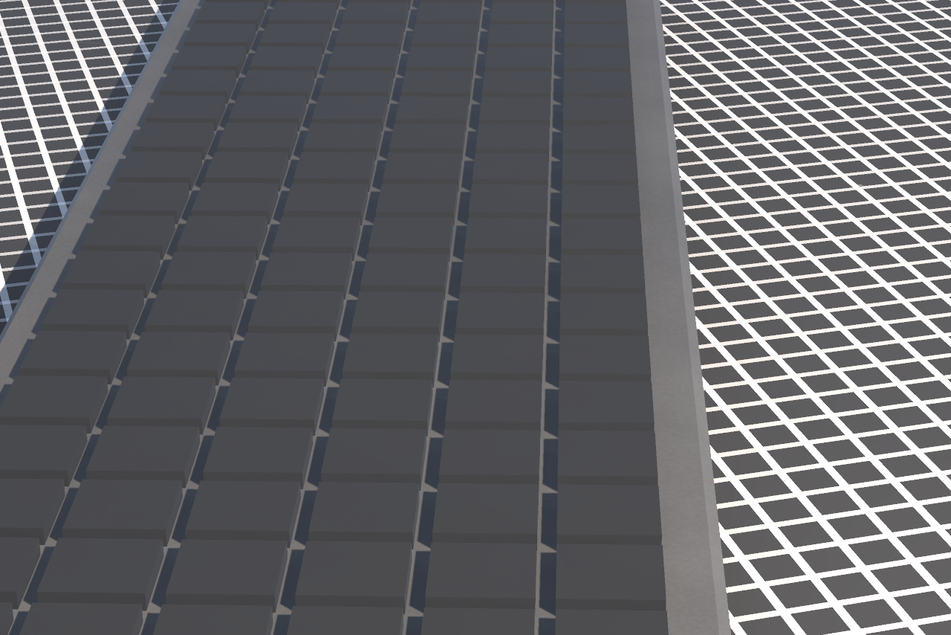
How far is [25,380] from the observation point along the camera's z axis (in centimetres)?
41.1

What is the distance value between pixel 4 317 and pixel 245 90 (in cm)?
10.2

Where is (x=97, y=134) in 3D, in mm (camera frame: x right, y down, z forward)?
(-93, -45, 577)

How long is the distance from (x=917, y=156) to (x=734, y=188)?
50 mm

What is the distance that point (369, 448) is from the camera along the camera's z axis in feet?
1.267

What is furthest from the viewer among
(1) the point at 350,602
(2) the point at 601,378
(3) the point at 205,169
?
(3) the point at 205,169

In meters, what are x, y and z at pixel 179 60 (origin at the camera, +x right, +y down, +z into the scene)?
(-0.072, -0.063, 0.575)

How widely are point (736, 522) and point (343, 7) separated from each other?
10.54 inches

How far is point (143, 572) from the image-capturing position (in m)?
0.350

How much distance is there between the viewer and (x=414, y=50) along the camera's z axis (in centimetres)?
58.1

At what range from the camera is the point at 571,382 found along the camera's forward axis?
1.339 feet

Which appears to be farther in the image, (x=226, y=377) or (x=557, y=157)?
(x=557, y=157)

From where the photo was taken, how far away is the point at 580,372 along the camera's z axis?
1.352 feet

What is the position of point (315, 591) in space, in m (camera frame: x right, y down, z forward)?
(-0.023, 0.040, 0.345)

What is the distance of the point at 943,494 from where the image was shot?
406 mm

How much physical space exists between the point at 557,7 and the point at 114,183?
0.168 metres

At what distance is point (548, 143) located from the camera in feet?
1.701

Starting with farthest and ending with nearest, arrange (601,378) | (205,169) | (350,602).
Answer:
(205,169) → (601,378) → (350,602)

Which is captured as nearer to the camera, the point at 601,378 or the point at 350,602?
the point at 350,602

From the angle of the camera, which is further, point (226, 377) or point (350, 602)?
point (226, 377)

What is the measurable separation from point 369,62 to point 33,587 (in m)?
0.246

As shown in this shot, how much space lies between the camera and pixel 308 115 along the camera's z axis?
546 mm

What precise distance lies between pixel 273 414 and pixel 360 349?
0.096 ft
